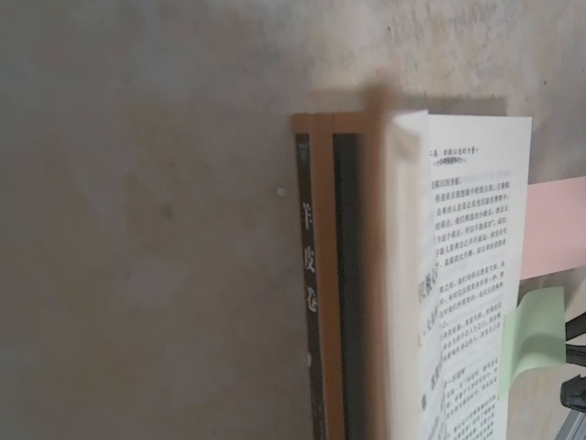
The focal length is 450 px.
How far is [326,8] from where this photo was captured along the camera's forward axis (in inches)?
5.81

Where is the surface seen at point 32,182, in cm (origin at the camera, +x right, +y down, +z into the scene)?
(-5.5, -0.7, 10.8)

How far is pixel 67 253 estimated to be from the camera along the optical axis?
0.11 metres

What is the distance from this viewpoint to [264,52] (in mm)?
137

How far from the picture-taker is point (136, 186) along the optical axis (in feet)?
0.40

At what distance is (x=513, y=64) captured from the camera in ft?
0.73

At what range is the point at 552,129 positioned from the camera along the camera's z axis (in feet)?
0.86

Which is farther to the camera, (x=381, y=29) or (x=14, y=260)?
(x=381, y=29)

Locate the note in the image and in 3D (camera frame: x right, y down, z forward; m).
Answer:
(534, 339), at (0.148, 0.069, 0.249)

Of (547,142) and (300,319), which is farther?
(547,142)

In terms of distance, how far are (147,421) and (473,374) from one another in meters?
0.16

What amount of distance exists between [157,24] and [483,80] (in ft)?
0.51

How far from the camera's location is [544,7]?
0.772ft

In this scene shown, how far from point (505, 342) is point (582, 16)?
0.20m

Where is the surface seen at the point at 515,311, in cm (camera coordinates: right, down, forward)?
(13.0, 5.0, 23.9)

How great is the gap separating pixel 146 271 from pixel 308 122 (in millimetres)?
60

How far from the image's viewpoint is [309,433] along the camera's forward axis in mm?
169

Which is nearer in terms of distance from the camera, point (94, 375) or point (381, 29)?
point (94, 375)
